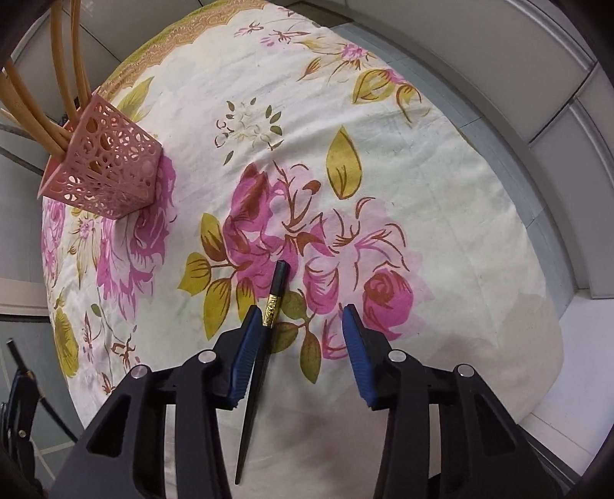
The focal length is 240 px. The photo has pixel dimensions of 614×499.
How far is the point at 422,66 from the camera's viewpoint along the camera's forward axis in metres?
0.473

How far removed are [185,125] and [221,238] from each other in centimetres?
13.4

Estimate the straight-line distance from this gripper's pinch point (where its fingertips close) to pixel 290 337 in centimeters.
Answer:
1.9

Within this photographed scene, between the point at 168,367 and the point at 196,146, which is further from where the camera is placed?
the point at 196,146

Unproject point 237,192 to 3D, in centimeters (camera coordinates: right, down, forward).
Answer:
(-4.6, -4.4, 15.9)

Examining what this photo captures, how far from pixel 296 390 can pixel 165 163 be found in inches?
8.54

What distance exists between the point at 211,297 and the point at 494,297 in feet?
0.617

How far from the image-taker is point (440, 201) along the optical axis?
0.128m

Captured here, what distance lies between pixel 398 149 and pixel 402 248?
0.222 feet

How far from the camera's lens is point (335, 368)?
0.129 meters

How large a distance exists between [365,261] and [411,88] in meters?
0.150

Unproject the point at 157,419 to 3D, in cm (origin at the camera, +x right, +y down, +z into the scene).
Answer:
(-5.0, 5.6, 5.4)

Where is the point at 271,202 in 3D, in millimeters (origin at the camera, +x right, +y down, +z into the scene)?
(-20, -34, 152)

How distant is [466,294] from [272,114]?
18.9cm

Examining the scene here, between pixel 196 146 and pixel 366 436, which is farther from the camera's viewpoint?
pixel 196 146

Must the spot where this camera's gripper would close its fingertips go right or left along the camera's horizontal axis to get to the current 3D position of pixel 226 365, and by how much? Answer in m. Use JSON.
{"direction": "left", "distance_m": 0.029}

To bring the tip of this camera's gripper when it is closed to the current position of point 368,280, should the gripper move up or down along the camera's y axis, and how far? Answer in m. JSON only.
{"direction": "up", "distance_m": 0.022}

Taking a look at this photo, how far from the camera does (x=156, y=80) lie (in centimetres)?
21.9

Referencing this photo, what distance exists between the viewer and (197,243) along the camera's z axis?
0.528 ft

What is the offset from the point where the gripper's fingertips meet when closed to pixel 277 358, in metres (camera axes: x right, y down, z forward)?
(-0.017, 0.028, 0.008)

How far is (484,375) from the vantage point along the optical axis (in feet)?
0.341

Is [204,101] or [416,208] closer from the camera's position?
[416,208]

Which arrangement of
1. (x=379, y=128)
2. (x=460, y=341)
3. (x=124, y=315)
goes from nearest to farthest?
(x=460, y=341)
(x=379, y=128)
(x=124, y=315)

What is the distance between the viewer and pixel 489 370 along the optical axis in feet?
0.339

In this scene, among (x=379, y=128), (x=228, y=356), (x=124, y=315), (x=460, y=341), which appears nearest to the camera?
(x=228, y=356)

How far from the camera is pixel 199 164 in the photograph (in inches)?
6.80

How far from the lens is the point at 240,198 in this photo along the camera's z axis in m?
0.158
